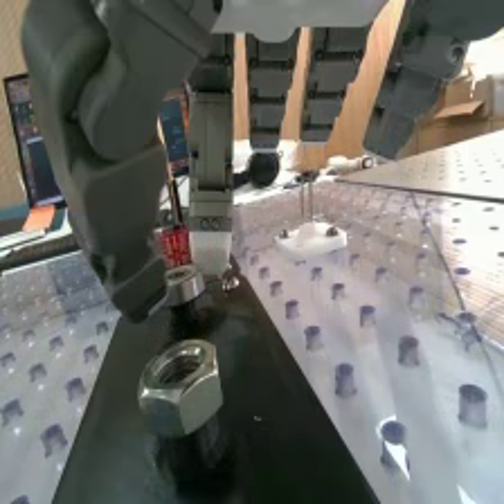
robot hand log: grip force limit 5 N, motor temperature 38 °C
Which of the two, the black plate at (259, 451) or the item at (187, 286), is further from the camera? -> The item at (187, 286)
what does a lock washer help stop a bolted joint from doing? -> working loose
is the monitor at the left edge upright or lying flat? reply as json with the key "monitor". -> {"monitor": "upright"}
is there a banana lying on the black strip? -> no, there isn't
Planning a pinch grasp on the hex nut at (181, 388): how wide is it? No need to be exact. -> 2 cm
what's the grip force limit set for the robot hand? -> the grip force limit is set to 5 N.
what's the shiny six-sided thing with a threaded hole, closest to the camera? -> it's a metal hex nut.
